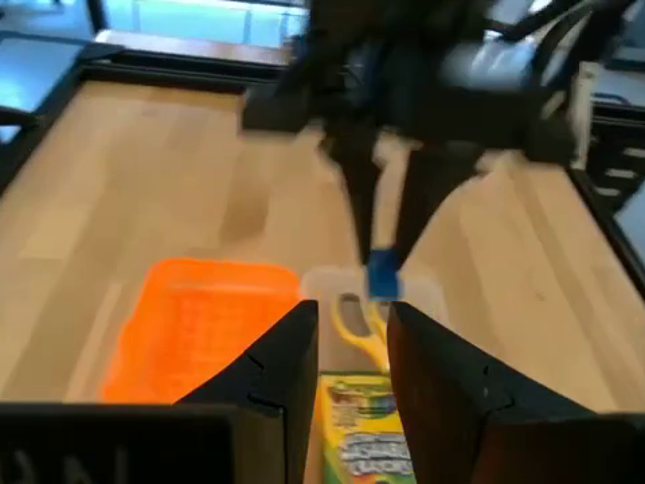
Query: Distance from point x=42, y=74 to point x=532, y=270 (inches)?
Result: 103.3in.
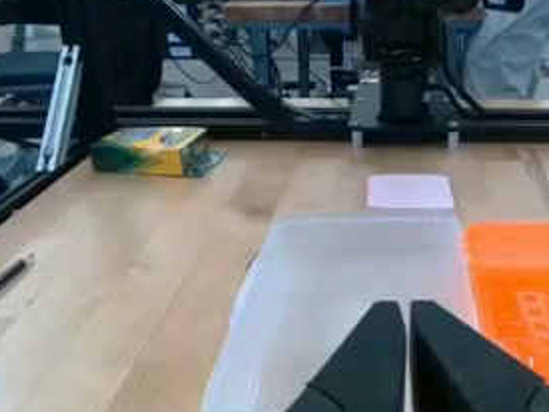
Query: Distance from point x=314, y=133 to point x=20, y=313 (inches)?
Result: 16.1in.
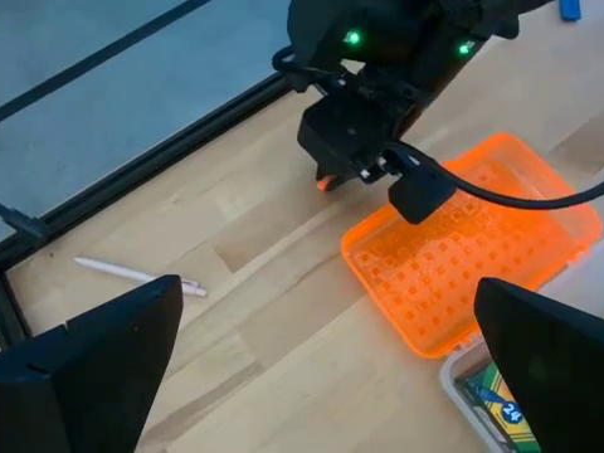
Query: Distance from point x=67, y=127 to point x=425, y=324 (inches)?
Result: 61.3in.
